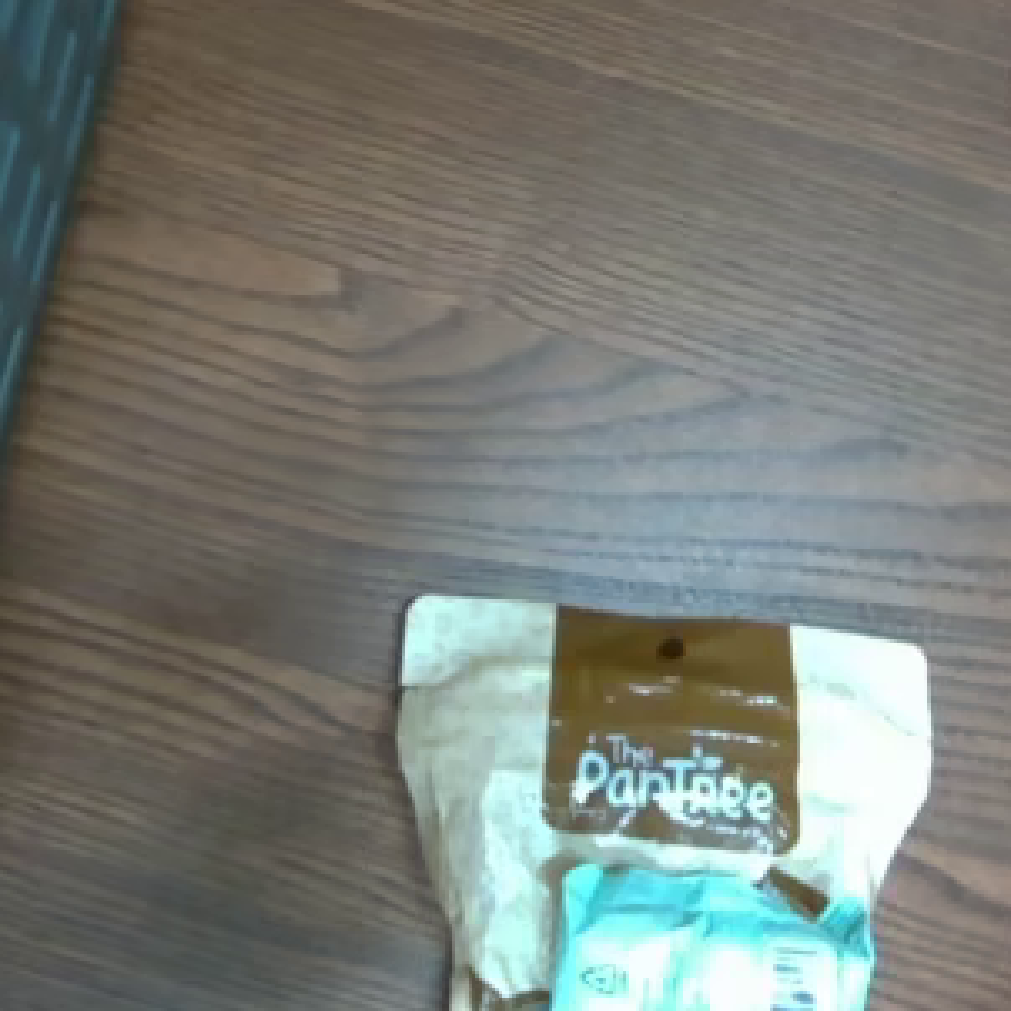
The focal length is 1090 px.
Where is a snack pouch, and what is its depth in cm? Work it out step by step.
Pixel: (664, 771)
Opposite edges: (426, 853), (892, 853)
Size in the image = 892 − 426 = 466 px
Real size ≈ 13.2 cm
Distance from the camera = focal length × real size / size in the image = 1090 × 13.2 / 466 = 30.9 cm
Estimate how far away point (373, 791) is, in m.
0.328
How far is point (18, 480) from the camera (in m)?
0.334
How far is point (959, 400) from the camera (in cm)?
35.0
